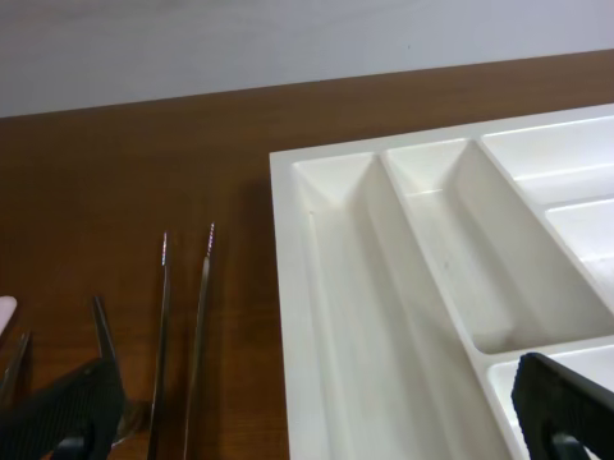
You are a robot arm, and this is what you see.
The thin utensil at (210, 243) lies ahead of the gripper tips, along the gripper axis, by 24 centimetres.
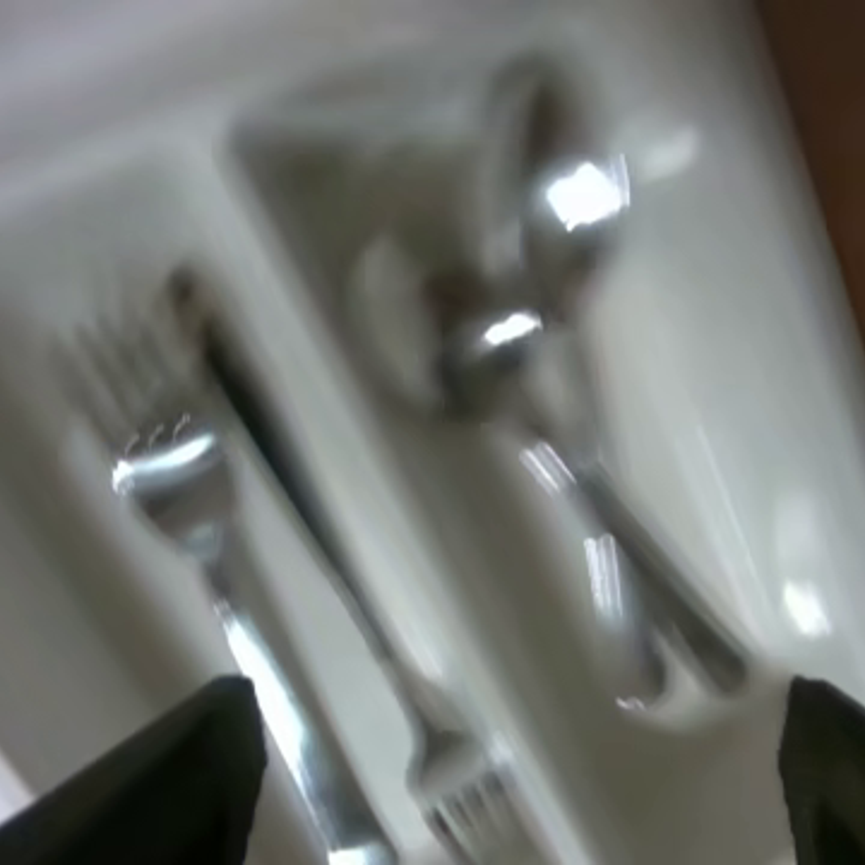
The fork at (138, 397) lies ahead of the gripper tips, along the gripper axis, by 12 centimetres.
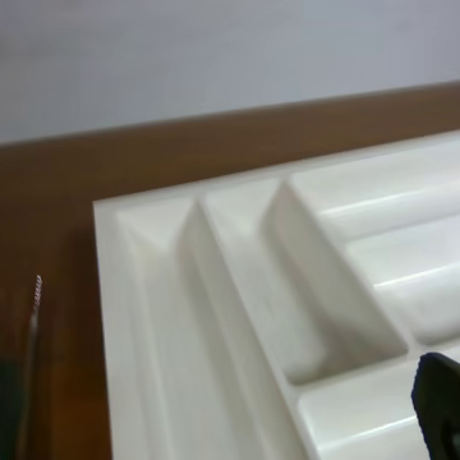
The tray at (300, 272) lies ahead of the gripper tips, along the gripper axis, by 23 centimetres.
